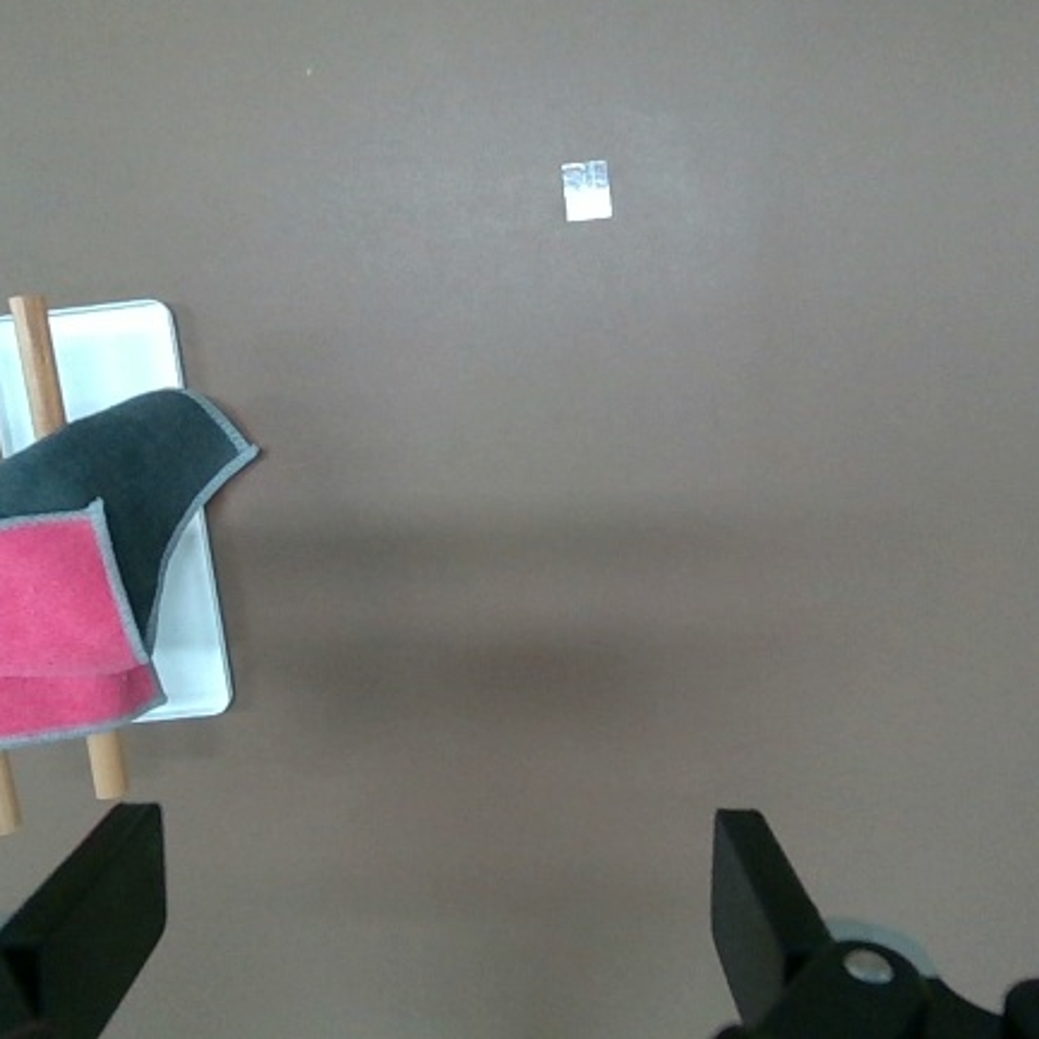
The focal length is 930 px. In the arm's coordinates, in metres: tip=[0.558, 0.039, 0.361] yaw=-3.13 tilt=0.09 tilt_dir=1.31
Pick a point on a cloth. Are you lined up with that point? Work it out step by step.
Cloth: pixel (22, 569)
Going straight down, the gripper lands at: (498, 472)
Offset right in the picture ~ -0.203 m
Offset up in the picture ~ -0.016 m
Picture right, in the arm's axes = (cos(yaw), sin(yaw)) = (cos(-3.13), sin(-3.13)) = (-1.000, -0.012)
Picture up, in the arm's axes = (-sin(yaw), cos(yaw)) = (0.012, -1.000)
Move = offset right * picture right + offset up * picture up = -0.203 * (-1.000, -0.012) + (-0.016) * (0.012, -1.000) = (0.203, 0.018) m
New position = tip + move = (0.558, 0.039) + (0.203, 0.018) = (0.761, 0.057) m
Distance to move = sqrt(0.203**2 + 0.018**2) = 0.204 m
Lined up (within 0.02 m)? 0.204 >= 0.02, so no
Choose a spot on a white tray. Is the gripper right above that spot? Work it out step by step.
White tray: pixel (118, 349)
Going straight down, the gripper lands at: (498, 472)
Offset right in the picture ~ -0.208 m
Offset up in the picture ~ 0.073 m
Picture right, in the arm's axes = (cos(yaw), sin(yaw)) = (cos(-3.13), sin(-3.13)) = (-1.000, -0.012)
Picture up, in the arm's axes = (-sin(yaw), cos(yaw)) = (0.012, -1.000)
Move = offset right * picture right + offset up * picture up = -0.208 * (-1.000, -0.012) + 0.073 * (0.012, -1.000) = (0.209, -0.071) m
New position = tip + move = (0.558, 0.039) + (0.209, -0.071) = (0.767, -0.032) m
Distance to move = sqrt(0.209**2 + (-0.071)**2) = 0.221 m
Lined up (within 0.02 m)? 0.221 >= 0.02, so no
